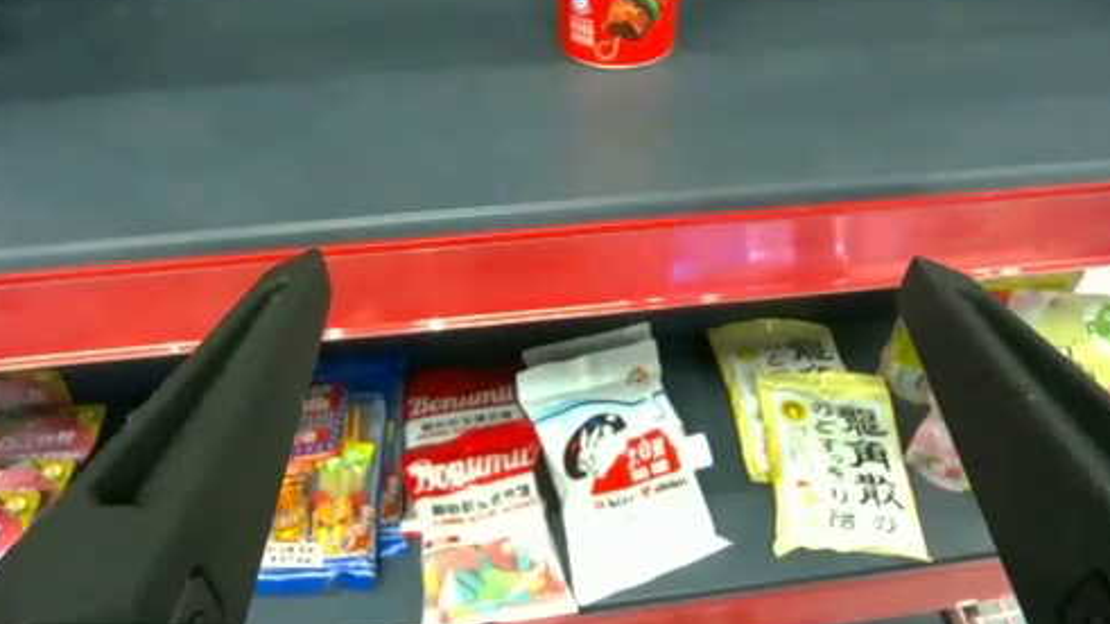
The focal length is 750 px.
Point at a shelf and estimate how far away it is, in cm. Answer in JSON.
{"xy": [518, 143], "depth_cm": 35.9}
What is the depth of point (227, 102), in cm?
39.8
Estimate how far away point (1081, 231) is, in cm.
34.0
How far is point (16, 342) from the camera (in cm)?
30.9
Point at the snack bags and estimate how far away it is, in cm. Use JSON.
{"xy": [600, 494], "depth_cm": 65.6}
